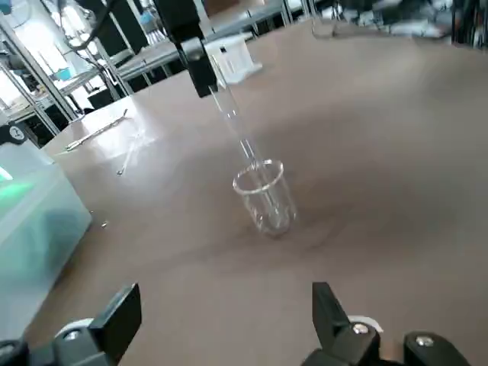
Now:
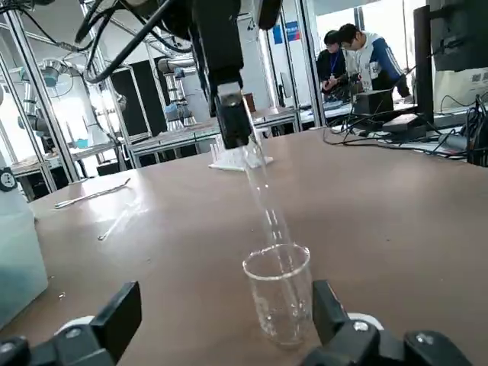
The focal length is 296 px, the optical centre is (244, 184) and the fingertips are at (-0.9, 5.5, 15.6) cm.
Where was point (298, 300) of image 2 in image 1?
[274, 206]
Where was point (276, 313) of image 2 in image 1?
[263, 215]
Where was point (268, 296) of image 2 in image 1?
[256, 204]
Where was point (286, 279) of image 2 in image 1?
[264, 192]
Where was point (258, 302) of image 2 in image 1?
[250, 209]
